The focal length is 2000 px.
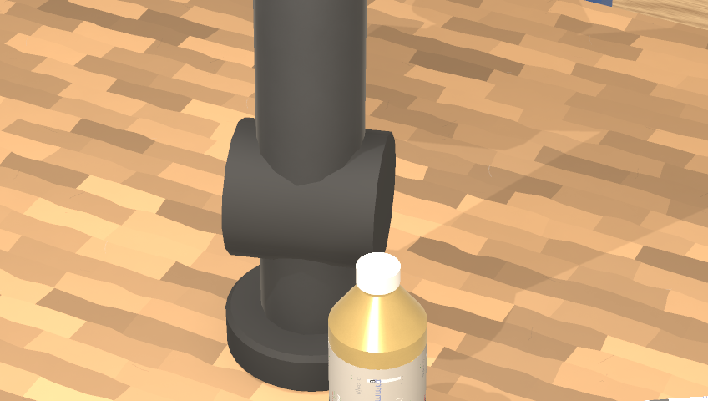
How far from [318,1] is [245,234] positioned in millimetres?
190

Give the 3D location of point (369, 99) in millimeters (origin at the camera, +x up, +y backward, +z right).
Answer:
(90, -1792, 14)

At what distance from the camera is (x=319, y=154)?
1384mm

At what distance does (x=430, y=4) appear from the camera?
1.925 meters

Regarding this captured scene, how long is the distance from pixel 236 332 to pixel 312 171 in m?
0.159

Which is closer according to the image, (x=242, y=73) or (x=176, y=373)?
(x=176, y=373)

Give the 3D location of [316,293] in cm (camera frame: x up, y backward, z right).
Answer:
(-6.8, -145.3, -2.7)

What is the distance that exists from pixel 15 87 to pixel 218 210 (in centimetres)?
26.9

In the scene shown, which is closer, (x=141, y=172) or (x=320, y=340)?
(x=320, y=340)

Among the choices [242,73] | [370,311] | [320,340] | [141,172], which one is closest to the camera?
[370,311]

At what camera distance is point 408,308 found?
1358mm

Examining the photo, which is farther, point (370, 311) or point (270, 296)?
point (270, 296)

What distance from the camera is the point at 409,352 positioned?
1.357m

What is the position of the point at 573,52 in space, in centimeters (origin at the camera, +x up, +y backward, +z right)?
(13.7, -185.6, 20.3)

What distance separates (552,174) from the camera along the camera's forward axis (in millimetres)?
1699

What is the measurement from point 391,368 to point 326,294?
4.59 inches

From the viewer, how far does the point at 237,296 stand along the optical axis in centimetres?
151.2

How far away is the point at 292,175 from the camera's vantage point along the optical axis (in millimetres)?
1396

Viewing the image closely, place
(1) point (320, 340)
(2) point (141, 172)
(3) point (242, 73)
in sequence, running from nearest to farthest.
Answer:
(1) point (320, 340)
(2) point (141, 172)
(3) point (242, 73)

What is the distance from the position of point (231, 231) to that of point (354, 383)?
0.468 feet

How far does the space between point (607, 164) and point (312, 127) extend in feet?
1.369

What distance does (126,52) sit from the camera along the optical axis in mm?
1857

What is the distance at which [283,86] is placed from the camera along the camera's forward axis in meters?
1.360
